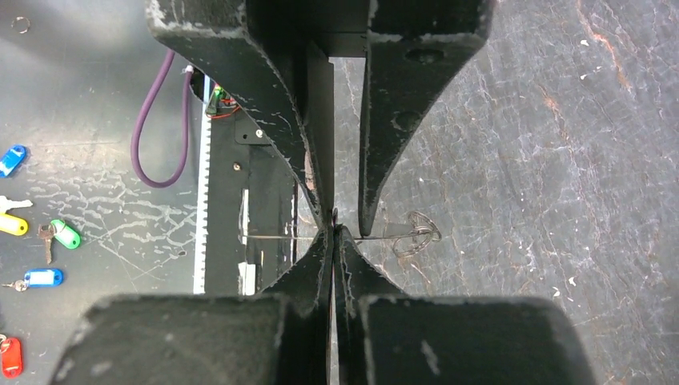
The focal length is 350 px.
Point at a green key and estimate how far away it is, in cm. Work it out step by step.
Pixel: (66, 236)
Edges: (51, 223), (78, 245)
Apparent span = √((78 - 51)² + (245 - 223)²) = 35 px
Physical span ≈ 4.7 cm
Depth = focal length × physical span / apparent span = 350 × 4.7 / 35 = 47.0 cm
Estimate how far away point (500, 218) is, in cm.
44.1
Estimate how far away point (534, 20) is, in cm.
46.3
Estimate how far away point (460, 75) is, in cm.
45.9
